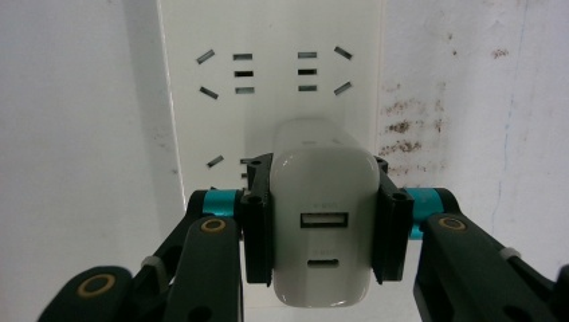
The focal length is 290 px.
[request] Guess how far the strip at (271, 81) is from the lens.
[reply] 11.6 centimeters
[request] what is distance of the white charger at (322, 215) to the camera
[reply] 8.3 centimeters
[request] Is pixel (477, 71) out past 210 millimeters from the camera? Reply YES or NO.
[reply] NO
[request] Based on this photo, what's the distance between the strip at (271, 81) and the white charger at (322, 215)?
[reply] 6.0 centimeters
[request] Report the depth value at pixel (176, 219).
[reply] 16.0 centimeters
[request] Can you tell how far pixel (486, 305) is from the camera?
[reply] 4.8 centimeters
